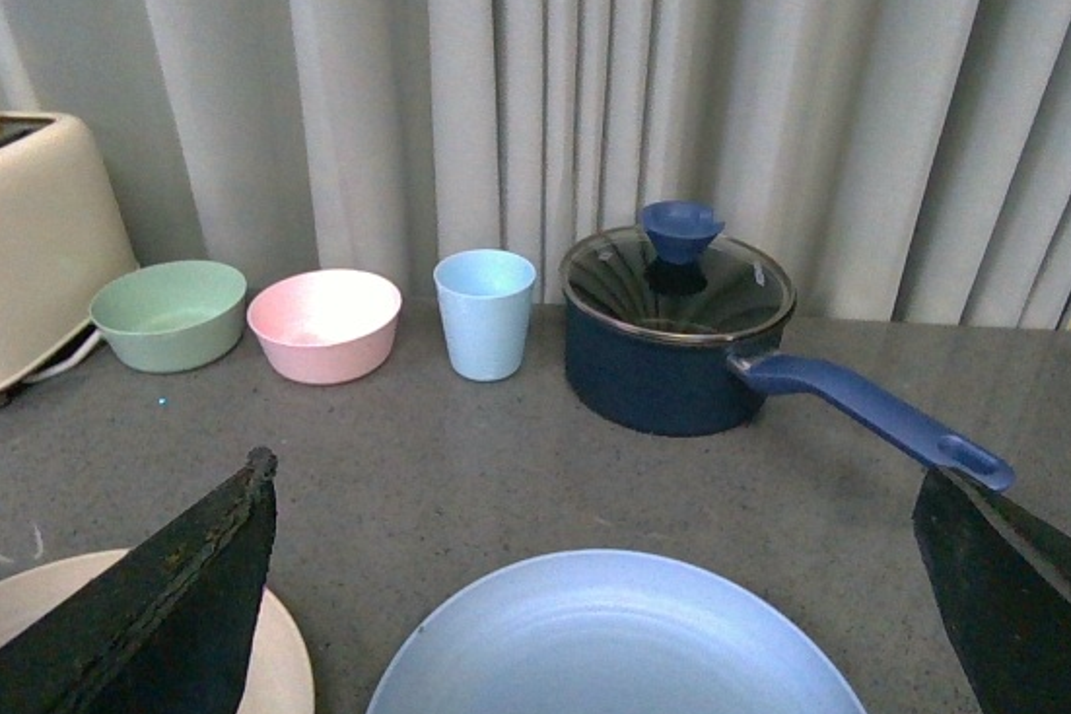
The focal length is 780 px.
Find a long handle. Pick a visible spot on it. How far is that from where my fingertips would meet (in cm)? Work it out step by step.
Where the fingertips would meet: pixel (586, 486), depth ≈ 10.0 cm
Long handle: pixel (898, 421), depth ≈ 40.9 cm
Forward = object depth − fingertip depth = 40.9 − 10.0 = 30.9 cm
Right of the fingertips ≈ 19.1 cm
Down from the fingertips ≈ 3.5 cm
Distance = √(forward² + right² + down²) = √(30.9² + 19.1² + 3.5²) = 36.5 cm
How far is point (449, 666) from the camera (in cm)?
36.7
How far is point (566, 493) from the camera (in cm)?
49.6
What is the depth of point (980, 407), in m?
0.583
